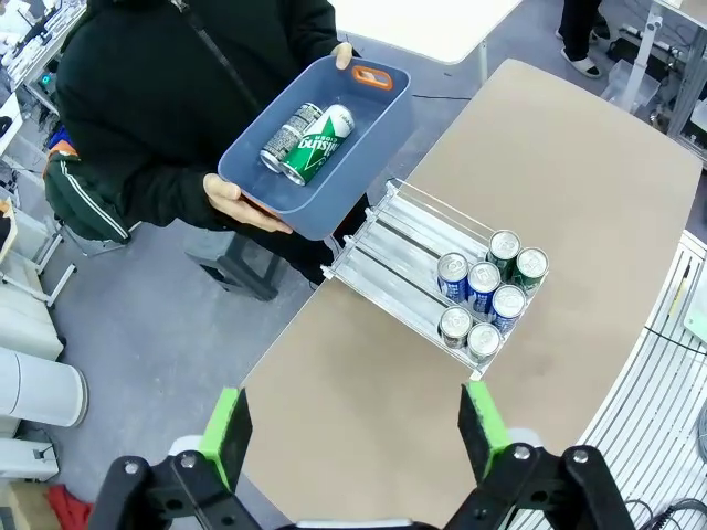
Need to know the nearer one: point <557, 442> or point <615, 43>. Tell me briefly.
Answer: Checking point <557, 442> against point <615, 43>, the one with less depth is point <557, 442>.
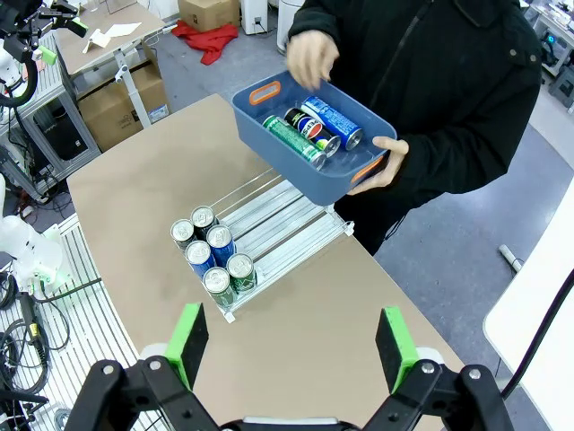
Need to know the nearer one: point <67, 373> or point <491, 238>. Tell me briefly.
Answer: Checking point <67, 373> against point <491, 238>, the one with less depth is point <67, 373>.
